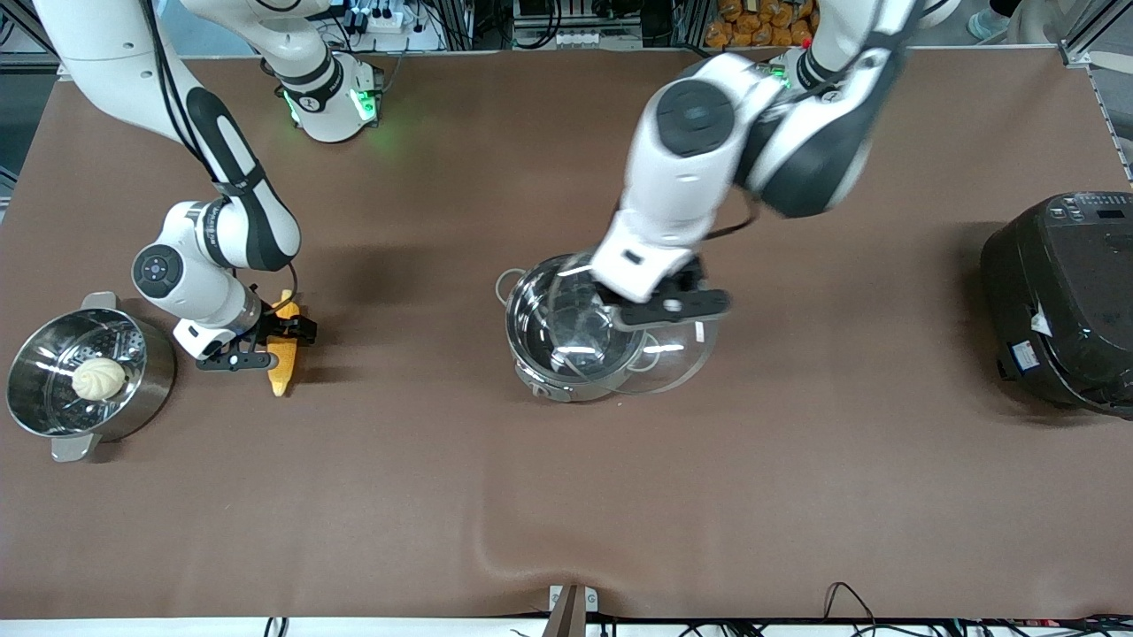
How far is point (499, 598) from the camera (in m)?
0.949
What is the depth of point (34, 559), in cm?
99.3
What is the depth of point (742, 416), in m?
1.049
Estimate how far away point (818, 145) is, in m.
0.476
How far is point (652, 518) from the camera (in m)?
0.995
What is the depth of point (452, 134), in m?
1.280
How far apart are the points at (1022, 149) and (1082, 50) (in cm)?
34.0
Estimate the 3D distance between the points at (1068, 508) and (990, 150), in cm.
72.5
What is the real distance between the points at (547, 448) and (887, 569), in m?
0.597
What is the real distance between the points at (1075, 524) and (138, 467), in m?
1.617
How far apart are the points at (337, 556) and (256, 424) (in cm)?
28.9
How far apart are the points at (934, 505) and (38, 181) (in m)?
1.884
